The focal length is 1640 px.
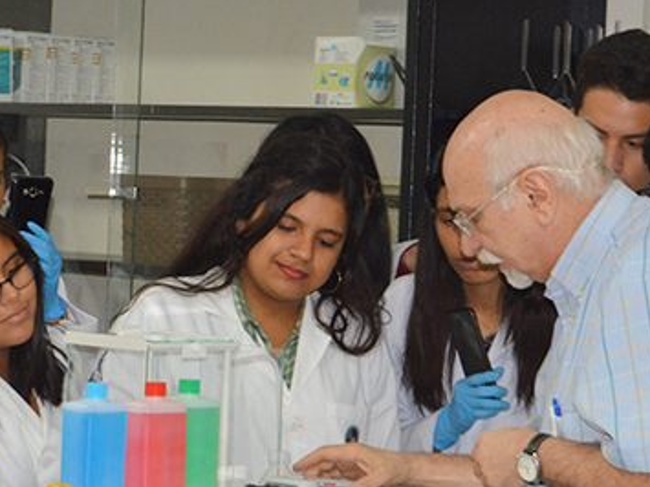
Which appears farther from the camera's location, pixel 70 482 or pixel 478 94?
pixel 478 94

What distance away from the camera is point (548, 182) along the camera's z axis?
2.10 m

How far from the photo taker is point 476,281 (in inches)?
117

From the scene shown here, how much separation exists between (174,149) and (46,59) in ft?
1.38

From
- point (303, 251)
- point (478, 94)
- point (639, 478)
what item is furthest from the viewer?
point (478, 94)

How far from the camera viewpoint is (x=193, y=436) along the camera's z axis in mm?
2088

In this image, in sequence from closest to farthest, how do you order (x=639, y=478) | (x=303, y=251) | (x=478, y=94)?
(x=639, y=478) < (x=303, y=251) < (x=478, y=94)

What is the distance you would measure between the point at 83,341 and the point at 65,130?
6.17ft

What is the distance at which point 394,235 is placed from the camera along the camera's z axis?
3.65m

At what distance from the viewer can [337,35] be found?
3.73m

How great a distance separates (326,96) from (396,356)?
884mm

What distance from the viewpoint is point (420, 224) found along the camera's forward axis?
3215 mm

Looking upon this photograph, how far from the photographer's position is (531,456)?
6.72 ft

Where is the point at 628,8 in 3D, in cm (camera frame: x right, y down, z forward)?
(69, -54, 384)

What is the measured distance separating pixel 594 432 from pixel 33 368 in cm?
112

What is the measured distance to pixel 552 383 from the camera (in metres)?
2.16

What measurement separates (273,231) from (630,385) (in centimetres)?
96

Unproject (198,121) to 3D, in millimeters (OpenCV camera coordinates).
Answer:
(-300, -289, 3905)

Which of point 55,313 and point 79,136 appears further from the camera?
point 79,136

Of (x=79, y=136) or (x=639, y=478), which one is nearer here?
(x=639, y=478)

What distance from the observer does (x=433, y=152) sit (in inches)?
138

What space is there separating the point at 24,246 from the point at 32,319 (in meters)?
0.13

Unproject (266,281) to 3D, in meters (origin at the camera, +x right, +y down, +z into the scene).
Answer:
(-0.10, 0.06, 2.83)
